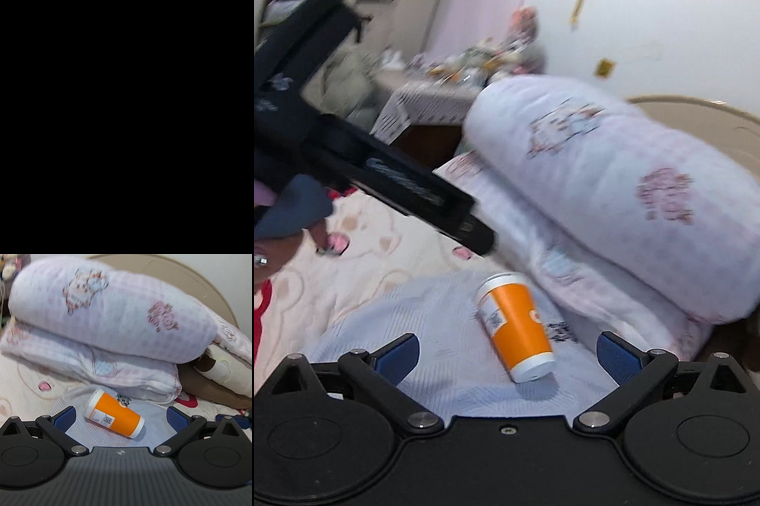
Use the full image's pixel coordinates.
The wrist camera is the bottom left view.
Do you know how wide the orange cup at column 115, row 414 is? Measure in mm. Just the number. 67
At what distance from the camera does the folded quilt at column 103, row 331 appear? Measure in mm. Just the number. 344
